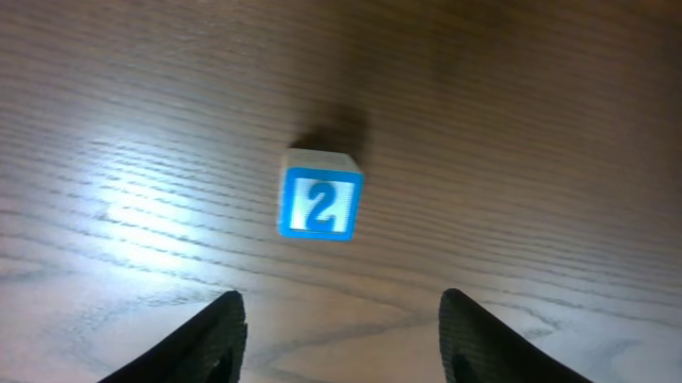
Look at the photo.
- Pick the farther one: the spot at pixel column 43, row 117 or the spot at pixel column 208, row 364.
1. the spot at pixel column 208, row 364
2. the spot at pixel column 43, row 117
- 2
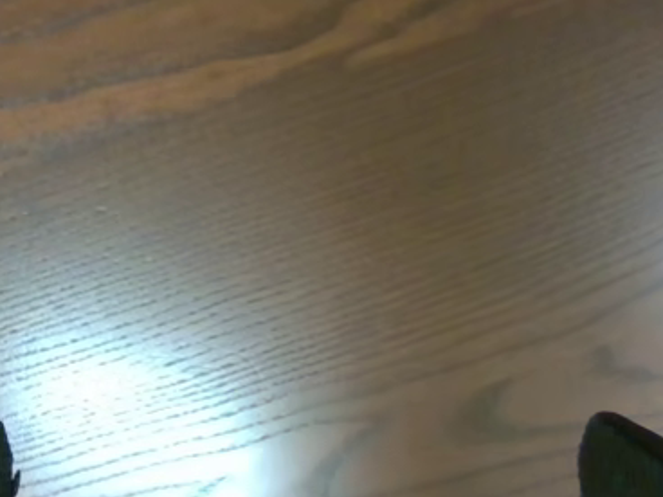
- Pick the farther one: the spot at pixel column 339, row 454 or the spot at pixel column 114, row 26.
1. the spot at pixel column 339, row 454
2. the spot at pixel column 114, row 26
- 1
